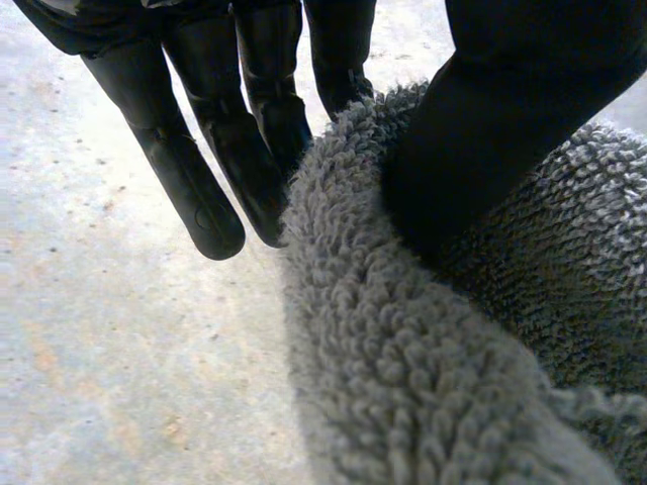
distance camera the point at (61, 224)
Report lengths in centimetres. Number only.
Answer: 63.5
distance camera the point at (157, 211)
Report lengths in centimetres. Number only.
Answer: 67.4
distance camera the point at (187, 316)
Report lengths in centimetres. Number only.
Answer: 62.6
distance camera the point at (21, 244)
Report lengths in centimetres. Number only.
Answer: 61.3
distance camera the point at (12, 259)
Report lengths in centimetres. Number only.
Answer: 60.3
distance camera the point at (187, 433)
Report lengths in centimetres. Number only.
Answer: 57.0
